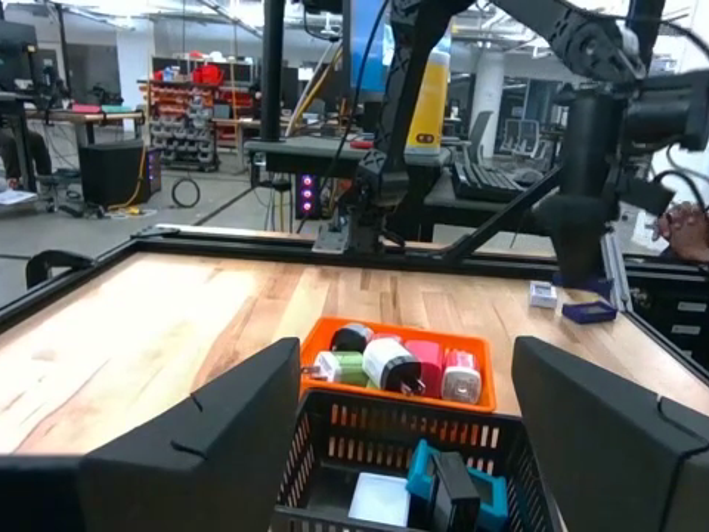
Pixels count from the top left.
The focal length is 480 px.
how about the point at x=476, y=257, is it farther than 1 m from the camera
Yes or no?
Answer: no
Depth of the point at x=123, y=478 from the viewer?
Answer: 0.04 m
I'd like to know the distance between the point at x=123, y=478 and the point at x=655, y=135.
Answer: 0.54 m
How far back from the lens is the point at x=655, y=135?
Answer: 0.46 m
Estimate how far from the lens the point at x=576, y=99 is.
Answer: 0.49 m
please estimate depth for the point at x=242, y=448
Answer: 0.07 m
